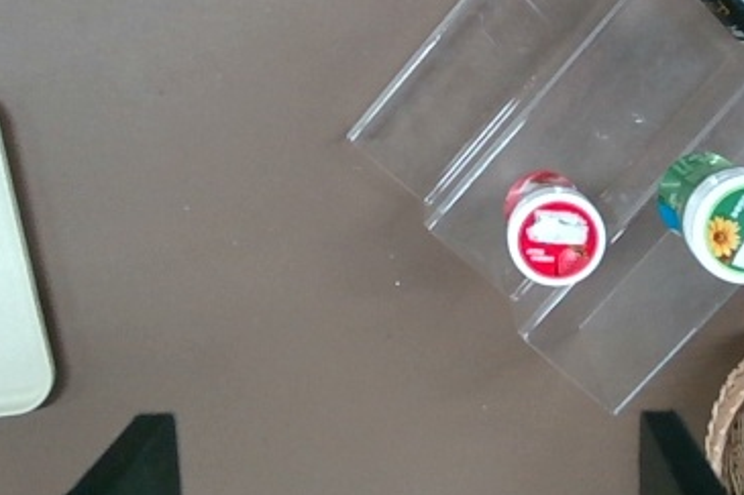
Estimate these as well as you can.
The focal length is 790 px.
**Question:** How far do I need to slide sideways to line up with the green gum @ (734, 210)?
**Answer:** It comes to 13.9 cm right.

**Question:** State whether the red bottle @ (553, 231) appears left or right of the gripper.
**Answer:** That's right.

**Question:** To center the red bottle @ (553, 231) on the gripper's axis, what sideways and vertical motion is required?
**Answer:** The gripper should go 5.9 cm right and 3.0 cm down.

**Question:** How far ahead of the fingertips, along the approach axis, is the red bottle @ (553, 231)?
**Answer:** Around 28.6 cm to go.

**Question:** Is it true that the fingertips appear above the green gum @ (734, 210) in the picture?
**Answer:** No.

